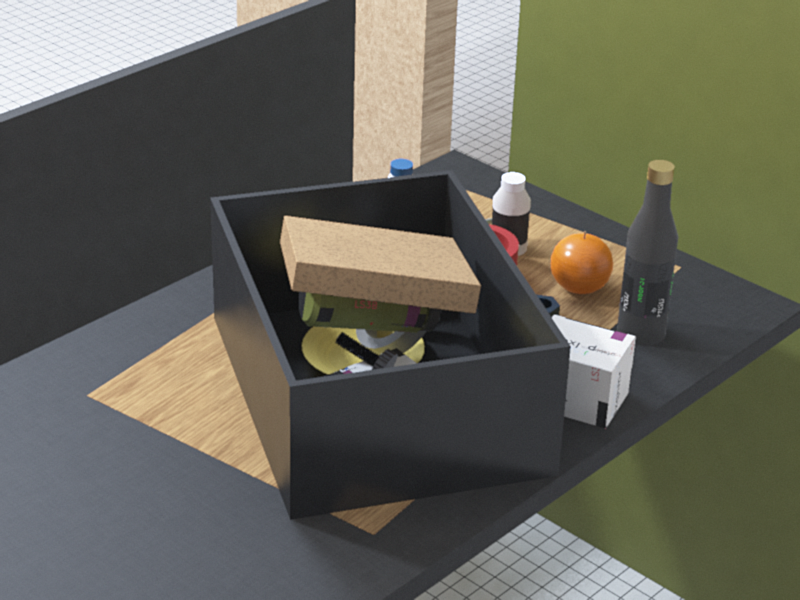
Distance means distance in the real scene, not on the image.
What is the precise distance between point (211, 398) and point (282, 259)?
21.3 centimetres

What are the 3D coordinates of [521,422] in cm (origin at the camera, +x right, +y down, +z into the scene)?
(12.9, 13.0, 185.8)

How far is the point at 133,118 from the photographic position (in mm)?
2366

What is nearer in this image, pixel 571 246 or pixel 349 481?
pixel 349 481

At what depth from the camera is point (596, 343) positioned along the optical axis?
199.5 centimetres

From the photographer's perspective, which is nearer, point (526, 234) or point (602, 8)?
point (526, 234)

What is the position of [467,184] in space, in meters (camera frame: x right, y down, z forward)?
(0.095, -0.163, 2.475)

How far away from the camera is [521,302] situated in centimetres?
193.2

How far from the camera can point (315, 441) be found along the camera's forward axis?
1792 mm

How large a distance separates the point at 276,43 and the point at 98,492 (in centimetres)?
87.9

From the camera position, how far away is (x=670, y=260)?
208.3 centimetres

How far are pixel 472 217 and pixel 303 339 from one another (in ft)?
0.812

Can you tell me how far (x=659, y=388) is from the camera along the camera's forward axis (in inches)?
81.15

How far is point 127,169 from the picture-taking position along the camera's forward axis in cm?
239.5

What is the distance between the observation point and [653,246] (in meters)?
2.065

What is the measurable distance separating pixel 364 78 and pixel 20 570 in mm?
1909

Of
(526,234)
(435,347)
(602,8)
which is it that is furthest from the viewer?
(602,8)
